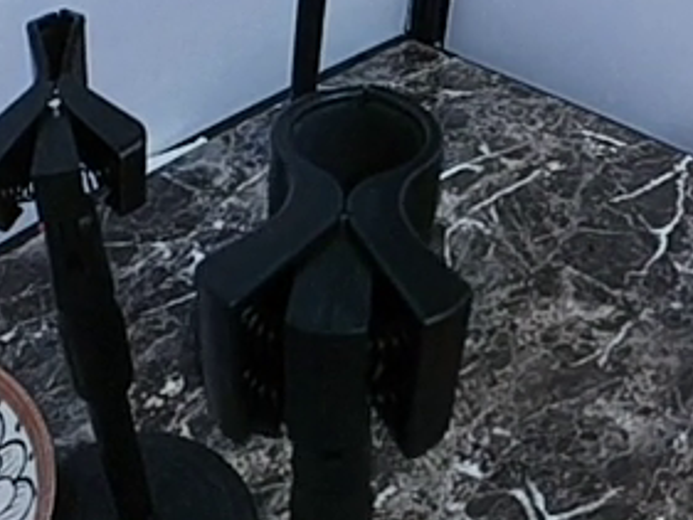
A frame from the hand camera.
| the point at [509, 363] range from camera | 47.1 cm. |
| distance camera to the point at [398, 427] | 17.0 cm. |
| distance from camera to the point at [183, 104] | 64.8 cm. |
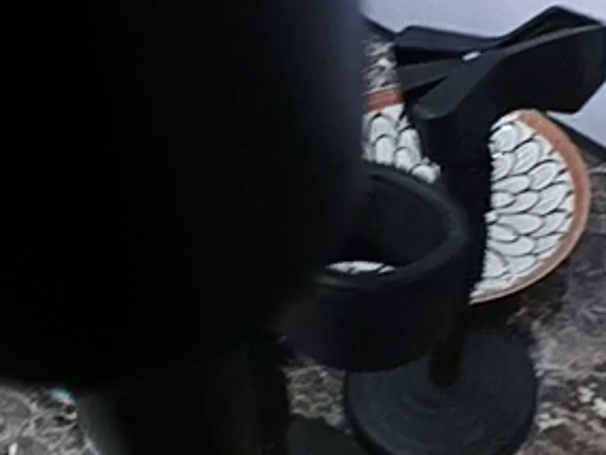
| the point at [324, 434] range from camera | 37.5 cm. |
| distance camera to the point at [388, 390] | 39.2 cm. |
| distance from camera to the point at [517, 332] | 42.7 cm. |
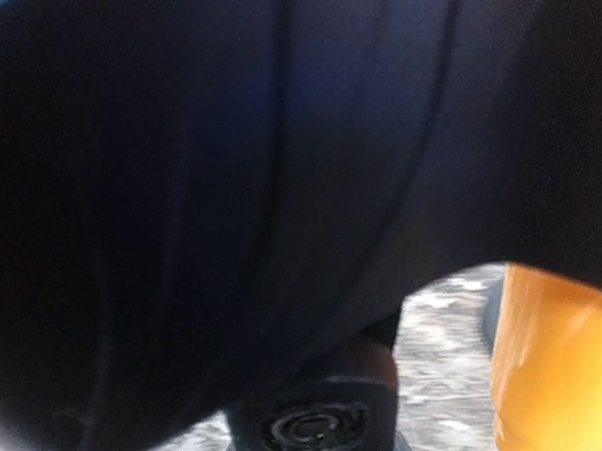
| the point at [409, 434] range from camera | 24.3 cm. |
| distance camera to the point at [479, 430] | 23.7 cm. |
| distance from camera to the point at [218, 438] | 24.8 cm. |
